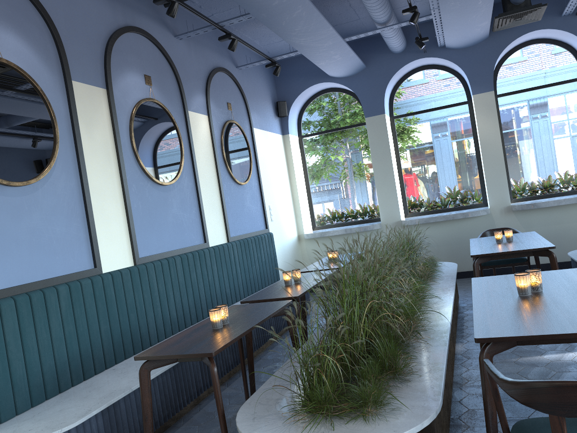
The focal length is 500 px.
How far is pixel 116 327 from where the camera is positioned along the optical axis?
388 cm

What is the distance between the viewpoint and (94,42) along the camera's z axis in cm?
423

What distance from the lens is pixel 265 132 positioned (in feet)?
25.1

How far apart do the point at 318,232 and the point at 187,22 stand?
12.2ft

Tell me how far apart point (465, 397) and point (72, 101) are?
141 inches

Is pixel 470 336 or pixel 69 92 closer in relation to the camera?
pixel 69 92

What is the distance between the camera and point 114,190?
165 inches

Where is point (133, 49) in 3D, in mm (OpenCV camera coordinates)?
(-1470, -1583, 4733)

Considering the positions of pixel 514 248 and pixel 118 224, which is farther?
pixel 514 248

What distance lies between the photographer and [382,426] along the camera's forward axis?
6.75 feet

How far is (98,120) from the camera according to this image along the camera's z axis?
4.14 meters

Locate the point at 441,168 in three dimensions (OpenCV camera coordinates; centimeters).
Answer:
(246, -78, 805)

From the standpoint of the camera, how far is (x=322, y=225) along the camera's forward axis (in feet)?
28.8

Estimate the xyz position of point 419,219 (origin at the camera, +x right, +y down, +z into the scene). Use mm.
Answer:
(1950, 38, 7439)

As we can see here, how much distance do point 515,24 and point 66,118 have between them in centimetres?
592

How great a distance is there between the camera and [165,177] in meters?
4.92

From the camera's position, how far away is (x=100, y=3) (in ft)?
14.4

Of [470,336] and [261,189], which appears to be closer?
[470,336]

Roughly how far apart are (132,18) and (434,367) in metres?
4.13

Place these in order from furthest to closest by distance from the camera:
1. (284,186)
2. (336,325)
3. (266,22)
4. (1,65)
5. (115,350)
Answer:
(284,186) > (266,22) > (115,350) > (1,65) > (336,325)

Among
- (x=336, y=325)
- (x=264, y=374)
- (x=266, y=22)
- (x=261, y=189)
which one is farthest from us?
(x=261, y=189)

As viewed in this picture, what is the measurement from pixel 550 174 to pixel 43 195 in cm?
696

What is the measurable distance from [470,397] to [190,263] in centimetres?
286
